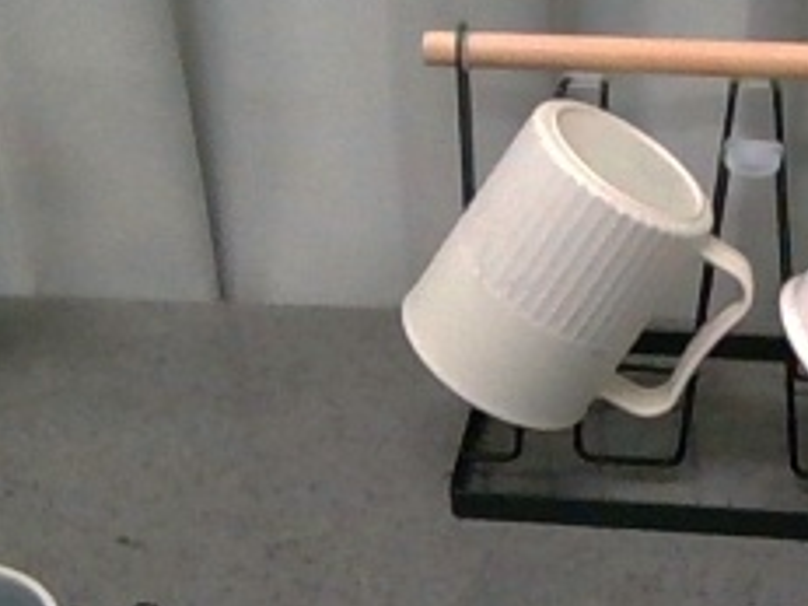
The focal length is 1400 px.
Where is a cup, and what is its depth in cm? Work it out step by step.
Location: (550, 274)
Endpoints: (497, 417), (674, 161)
Size in pixels = sqrt((674 - 497)**2 + (417 - 161)**2) = 311 px
Actual size ~ 11.4 cm
Distance = focal length * actual size / size in pixels = 1400 * 11.4 / 311 = 51.3 cm
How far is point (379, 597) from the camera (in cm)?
52.0
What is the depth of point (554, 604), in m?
0.515
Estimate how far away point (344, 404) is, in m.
0.631
